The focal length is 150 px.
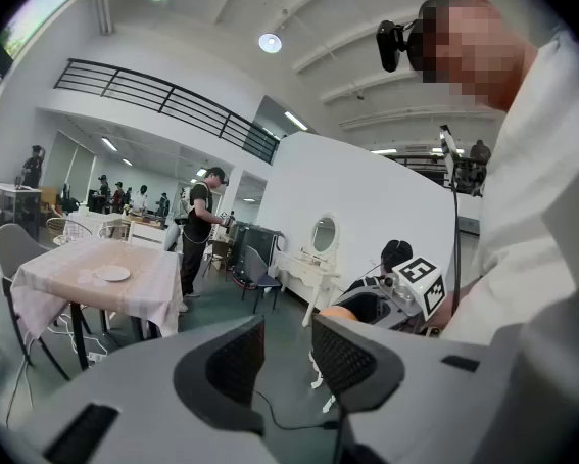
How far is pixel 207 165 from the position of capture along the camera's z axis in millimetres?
4226

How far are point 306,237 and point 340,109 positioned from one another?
565.7 cm

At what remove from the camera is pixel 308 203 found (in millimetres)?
2908

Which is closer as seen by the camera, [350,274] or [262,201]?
[350,274]

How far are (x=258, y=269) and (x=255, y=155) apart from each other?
127.14 inches

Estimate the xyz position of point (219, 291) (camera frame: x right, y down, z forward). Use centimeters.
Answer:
(-108.2, 90.7, 213.3)

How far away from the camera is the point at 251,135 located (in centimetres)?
397.8

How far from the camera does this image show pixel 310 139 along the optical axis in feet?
10.753

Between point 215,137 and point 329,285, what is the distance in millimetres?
3876

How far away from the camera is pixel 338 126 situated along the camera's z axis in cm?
580.1

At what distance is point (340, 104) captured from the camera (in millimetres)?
4772

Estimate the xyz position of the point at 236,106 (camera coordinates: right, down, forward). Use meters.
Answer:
(-1.398, -3.347, 3.381)

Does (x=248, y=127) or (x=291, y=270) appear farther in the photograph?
(x=248, y=127)

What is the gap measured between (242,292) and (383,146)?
725.2 centimetres

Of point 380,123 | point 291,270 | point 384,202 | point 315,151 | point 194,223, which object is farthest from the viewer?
point 380,123

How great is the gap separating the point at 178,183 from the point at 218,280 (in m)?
5.975

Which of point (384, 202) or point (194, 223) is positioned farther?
point (384, 202)

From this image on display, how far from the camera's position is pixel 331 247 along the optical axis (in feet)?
7.531

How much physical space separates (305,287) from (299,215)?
1378 millimetres

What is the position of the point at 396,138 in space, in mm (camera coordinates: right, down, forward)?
(4284, -3826, 4982)

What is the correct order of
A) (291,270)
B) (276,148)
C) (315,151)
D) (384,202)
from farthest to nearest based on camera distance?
(276,148) → (315,151) → (291,270) → (384,202)

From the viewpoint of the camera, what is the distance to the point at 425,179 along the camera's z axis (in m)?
1.578

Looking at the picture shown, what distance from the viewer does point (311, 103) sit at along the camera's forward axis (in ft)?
15.634
